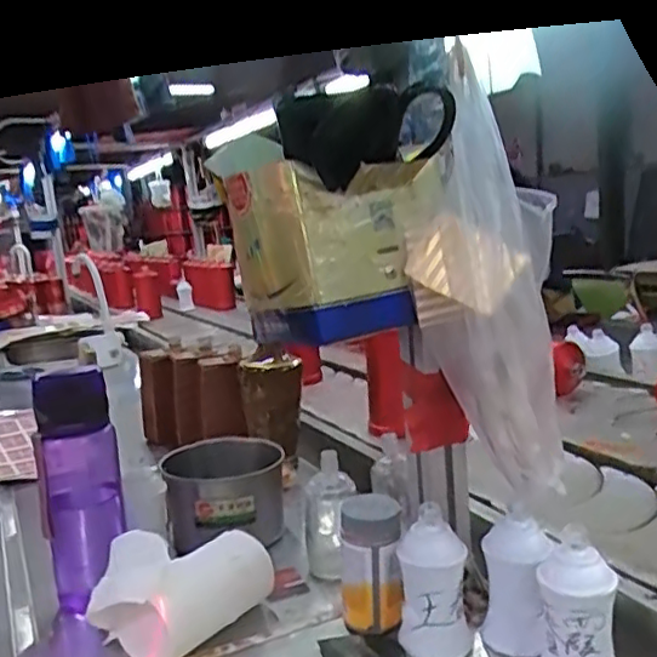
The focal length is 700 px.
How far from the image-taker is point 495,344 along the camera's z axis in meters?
0.522

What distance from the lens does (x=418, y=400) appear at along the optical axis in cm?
62.2

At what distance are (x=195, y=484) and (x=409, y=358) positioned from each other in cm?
26.4

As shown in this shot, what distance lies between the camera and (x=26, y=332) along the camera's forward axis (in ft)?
7.046

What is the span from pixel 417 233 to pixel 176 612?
37.9cm

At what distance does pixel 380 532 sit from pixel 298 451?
46.0cm

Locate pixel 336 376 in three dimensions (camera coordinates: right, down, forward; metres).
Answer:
(0.016, 0.097, 1.417)

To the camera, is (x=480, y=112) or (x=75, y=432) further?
(x=75, y=432)

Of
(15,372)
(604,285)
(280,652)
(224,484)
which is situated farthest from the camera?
(604,285)

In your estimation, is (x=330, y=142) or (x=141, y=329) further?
(x=141, y=329)

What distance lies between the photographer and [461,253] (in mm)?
531

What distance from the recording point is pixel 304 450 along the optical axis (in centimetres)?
105.0

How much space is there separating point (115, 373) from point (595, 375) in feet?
3.983

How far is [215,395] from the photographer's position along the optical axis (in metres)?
1.075

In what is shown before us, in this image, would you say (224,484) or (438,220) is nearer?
(438,220)

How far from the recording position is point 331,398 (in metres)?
1.277

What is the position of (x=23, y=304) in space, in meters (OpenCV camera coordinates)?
(-1.110, -0.086, 2.550)

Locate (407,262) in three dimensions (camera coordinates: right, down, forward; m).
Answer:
(0.061, -0.050, 0.535)

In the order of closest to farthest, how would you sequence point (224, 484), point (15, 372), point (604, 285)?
point (224, 484) < point (15, 372) < point (604, 285)

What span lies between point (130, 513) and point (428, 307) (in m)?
0.379

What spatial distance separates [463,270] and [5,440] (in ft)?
2.813

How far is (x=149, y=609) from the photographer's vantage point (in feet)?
1.846

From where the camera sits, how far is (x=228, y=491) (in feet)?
2.407
